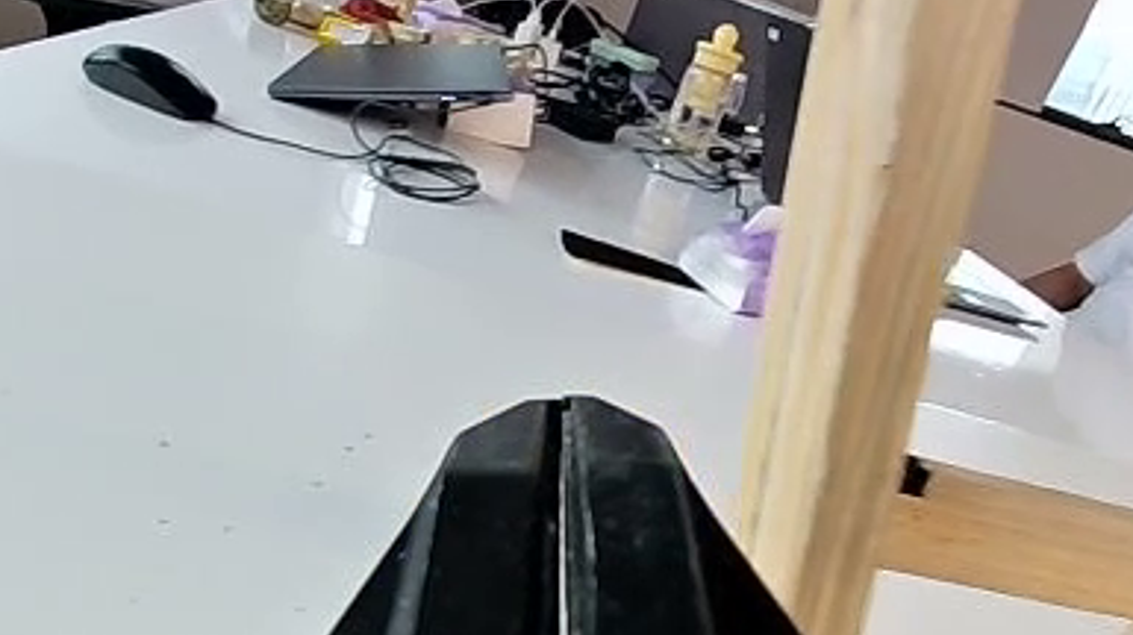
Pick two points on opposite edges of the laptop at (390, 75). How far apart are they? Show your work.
Physical size ≈ 23.6 cm
Opposite edges: (280, 78), (507, 72)
Size in pixels = √((507 − 280)² + (78 − 72)²) = 227 px
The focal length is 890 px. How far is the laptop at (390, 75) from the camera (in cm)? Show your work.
Distance from the camera = focal length × physical size ÷ size in pixels = 890 × 23.6 ÷ 227 = 92.5 cm
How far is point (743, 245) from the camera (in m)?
0.735
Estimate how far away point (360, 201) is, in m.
0.671
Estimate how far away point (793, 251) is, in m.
0.158
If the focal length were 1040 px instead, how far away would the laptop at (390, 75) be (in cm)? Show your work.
Distance from the camera = focal length × physical size ÷ size in pixels = 1040 × 23.6 ÷ 227 = 108.1 cm
